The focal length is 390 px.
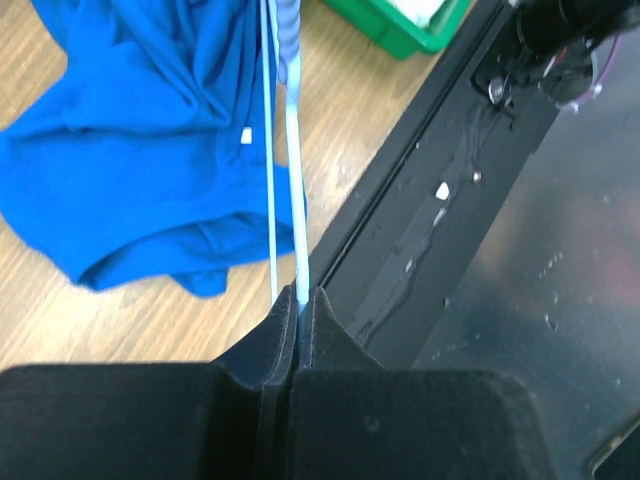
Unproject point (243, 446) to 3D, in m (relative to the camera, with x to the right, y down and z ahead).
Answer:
(-0.010, 0.026, 0.051)

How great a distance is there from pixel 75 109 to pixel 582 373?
1.941ft

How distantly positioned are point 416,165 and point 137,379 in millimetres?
403

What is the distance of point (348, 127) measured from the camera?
383 mm

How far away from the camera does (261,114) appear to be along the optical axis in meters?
0.35

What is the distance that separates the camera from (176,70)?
0.29 metres

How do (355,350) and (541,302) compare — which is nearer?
(355,350)

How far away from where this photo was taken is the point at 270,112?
344 millimetres

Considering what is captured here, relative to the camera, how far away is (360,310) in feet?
1.28

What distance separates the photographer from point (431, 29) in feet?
1.20

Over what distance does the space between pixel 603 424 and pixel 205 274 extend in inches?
20.26

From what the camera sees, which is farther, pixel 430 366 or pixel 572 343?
pixel 572 343

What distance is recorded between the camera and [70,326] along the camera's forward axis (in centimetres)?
31.4

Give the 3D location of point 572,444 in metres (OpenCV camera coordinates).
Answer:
(0.303, 0.242, 0.470)

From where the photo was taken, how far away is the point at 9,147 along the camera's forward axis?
0.872ft

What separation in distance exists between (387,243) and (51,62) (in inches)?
12.93

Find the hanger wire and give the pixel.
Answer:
[293,150]

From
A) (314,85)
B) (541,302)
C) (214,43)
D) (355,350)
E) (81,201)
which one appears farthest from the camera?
(541,302)
